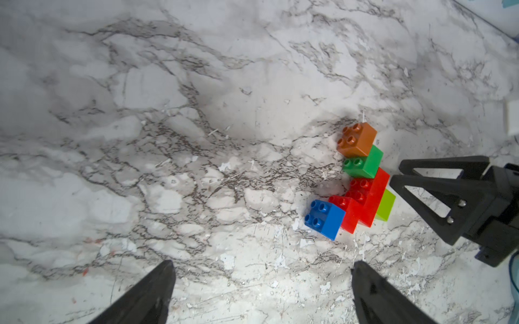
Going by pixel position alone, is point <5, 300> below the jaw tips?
yes

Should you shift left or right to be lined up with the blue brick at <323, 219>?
right

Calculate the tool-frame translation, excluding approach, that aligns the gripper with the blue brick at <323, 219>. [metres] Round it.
0.06 m right, 0.04 m down

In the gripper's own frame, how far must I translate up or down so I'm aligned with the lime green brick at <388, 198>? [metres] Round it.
0.04 m down

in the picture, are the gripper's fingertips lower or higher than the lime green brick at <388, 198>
lower

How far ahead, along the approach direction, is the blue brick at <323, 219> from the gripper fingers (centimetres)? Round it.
8 cm

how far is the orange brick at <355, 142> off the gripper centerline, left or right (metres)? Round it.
0.10 m right

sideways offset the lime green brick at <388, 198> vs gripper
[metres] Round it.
0.15 m right

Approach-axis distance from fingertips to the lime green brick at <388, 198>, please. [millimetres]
110 mm

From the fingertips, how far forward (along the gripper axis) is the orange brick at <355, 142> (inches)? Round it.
5 in

